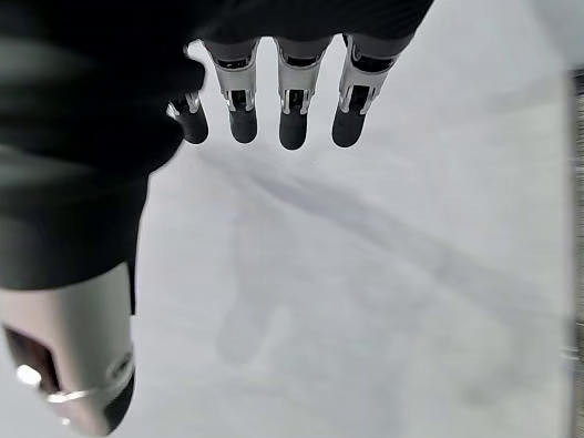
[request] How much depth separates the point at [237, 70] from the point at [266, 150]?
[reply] Roughly 10.3 cm farther from the camera.
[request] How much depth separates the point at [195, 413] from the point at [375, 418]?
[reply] Roughly 10.0 cm farther from the camera.
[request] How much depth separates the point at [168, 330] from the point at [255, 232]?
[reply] Roughly 3.6 cm farther from the camera.
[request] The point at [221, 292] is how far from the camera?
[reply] About 21.0 cm from the camera.
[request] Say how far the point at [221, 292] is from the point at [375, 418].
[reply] Estimated: 18.8 cm.
